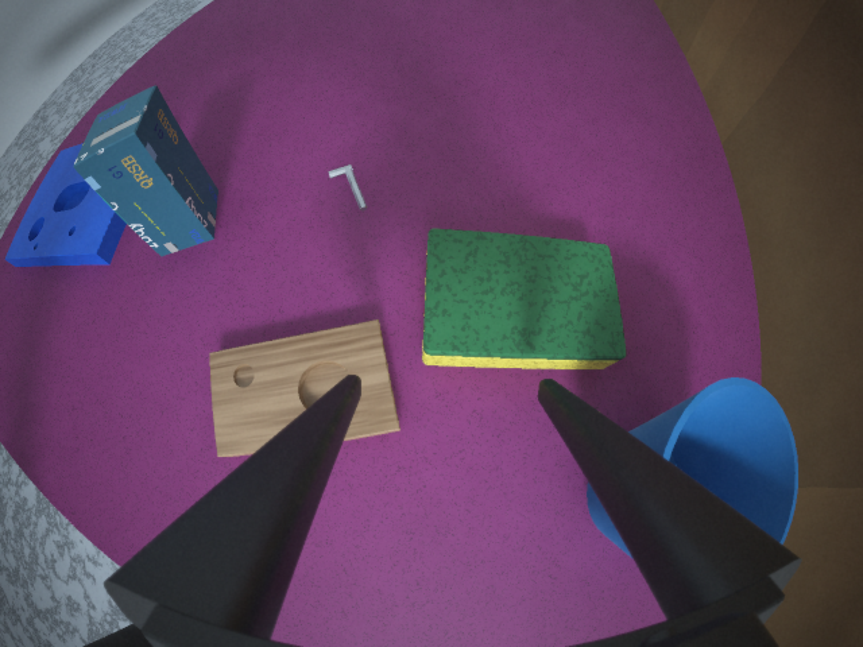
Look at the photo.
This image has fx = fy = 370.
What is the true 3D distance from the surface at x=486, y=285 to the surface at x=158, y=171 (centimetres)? 17.5cm
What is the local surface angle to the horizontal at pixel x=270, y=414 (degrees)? 0°
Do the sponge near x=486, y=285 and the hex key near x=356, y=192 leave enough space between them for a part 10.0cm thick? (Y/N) N
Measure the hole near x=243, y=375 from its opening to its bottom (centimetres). 0.3cm
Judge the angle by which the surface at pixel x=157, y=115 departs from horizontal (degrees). 90°
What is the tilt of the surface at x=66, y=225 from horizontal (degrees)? 2°
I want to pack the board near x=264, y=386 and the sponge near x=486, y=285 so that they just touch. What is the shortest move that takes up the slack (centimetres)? 1.7cm
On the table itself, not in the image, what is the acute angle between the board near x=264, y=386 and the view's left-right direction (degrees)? 12°
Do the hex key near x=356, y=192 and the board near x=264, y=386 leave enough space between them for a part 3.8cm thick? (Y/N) Y
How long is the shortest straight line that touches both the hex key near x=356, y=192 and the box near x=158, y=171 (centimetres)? 8.0cm
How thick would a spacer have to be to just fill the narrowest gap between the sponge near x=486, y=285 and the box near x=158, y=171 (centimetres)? 13.6cm
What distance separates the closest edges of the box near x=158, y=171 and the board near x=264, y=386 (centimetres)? 7.9cm
